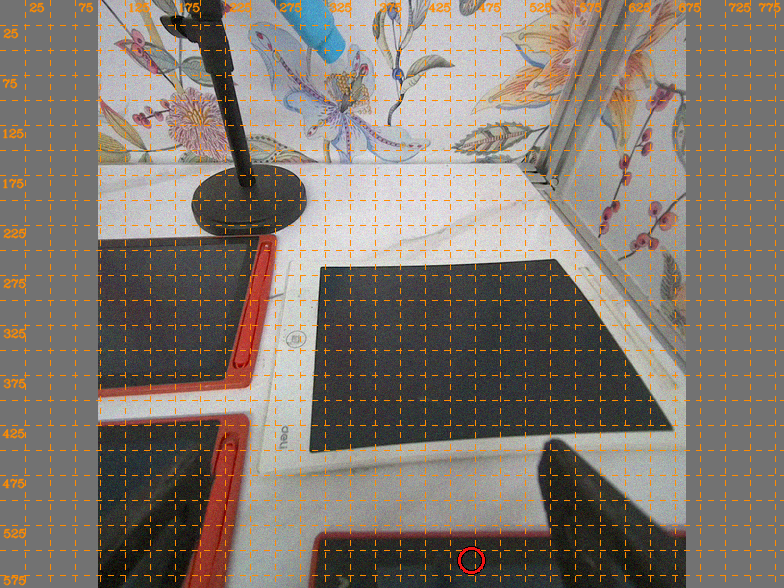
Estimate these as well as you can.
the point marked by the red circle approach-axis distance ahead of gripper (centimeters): 1.7
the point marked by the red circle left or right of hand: right
